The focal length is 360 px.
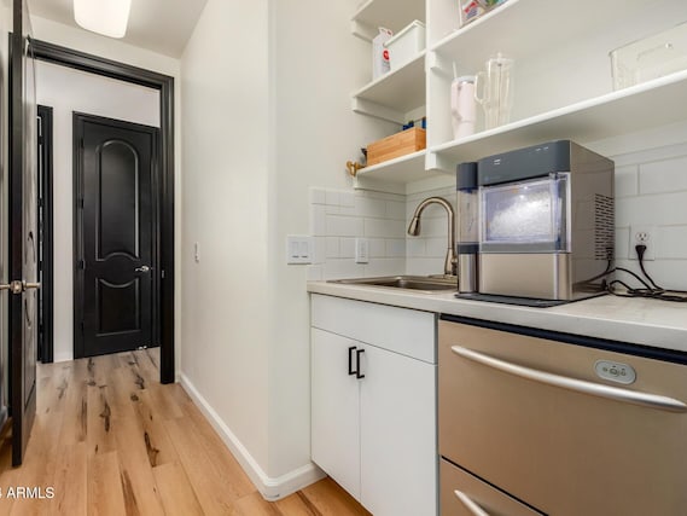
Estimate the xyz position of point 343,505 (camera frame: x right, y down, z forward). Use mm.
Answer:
(2, 995, 1468)

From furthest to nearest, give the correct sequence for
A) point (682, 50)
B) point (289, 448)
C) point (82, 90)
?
point (82, 90) → point (289, 448) → point (682, 50)

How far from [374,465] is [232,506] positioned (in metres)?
0.64

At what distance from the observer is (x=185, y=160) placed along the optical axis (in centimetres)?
280

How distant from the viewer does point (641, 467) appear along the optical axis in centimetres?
64

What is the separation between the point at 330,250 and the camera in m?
1.69

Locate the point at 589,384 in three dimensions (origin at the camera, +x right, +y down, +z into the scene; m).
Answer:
(0.47, 0.24, 0.69)

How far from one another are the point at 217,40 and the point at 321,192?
4.03 feet

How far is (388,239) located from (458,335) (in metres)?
0.98

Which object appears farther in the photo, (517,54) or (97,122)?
(97,122)

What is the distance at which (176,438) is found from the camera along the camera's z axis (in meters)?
2.02

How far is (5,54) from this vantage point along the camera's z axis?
2.23 metres

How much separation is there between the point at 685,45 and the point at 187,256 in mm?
2795

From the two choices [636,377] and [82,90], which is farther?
[82,90]

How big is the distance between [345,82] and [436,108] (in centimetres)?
60

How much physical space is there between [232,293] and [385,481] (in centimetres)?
114

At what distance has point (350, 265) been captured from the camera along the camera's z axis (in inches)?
69.0

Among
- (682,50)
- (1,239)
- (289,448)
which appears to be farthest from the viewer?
(1,239)

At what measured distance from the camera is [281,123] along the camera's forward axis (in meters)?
1.55

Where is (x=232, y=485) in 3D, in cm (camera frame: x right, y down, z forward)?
(-48, 99, 161)

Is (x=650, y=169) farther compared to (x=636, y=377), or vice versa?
(x=650, y=169)

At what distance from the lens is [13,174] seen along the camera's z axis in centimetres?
174

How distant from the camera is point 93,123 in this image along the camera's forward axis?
365 centimetres
